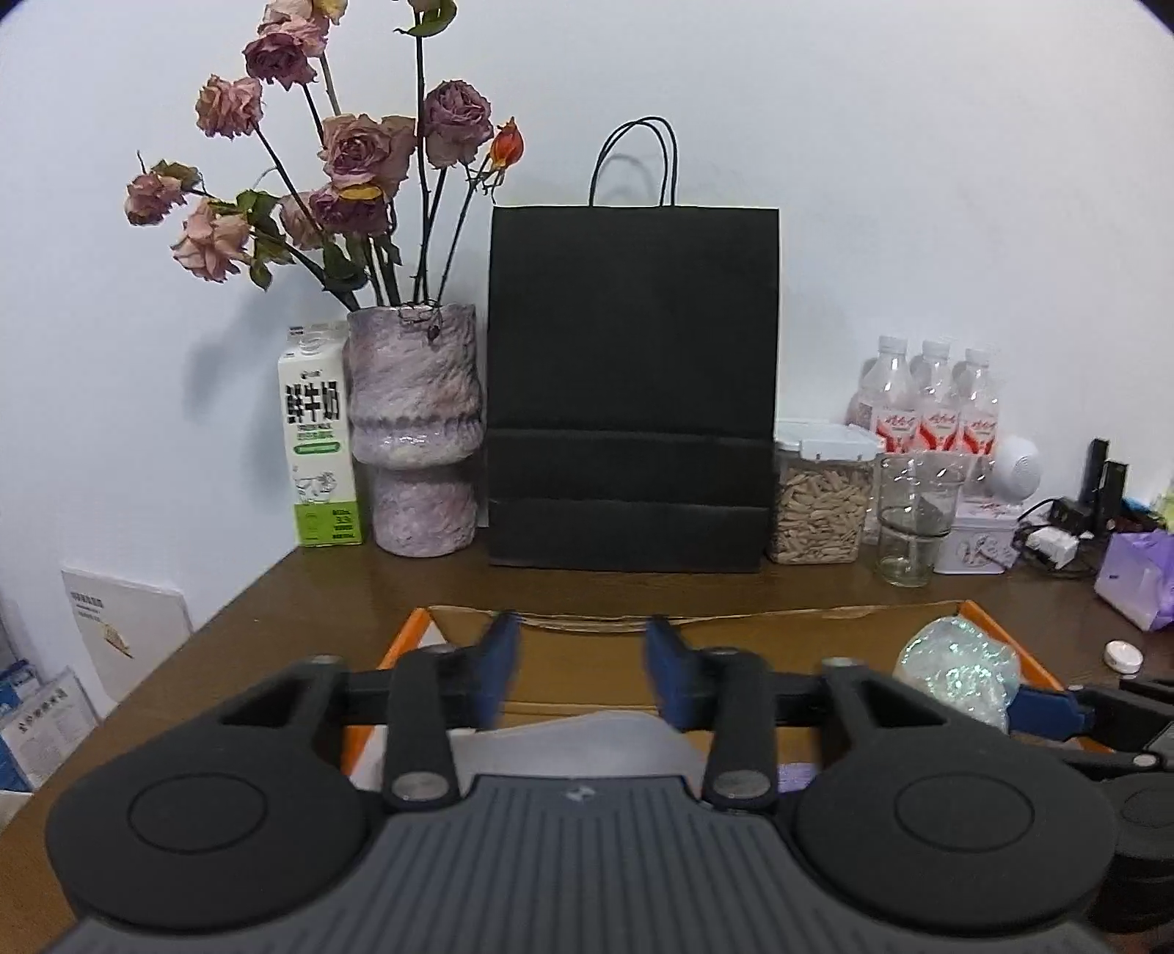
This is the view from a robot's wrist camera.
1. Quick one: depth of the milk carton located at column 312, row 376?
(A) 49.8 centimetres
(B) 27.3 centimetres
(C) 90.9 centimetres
A
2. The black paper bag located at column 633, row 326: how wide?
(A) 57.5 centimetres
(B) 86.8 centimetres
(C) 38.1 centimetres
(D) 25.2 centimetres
D
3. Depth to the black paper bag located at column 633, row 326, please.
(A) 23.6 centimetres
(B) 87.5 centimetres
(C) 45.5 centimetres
C
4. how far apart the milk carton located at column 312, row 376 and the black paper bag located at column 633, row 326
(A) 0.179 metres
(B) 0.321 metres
B
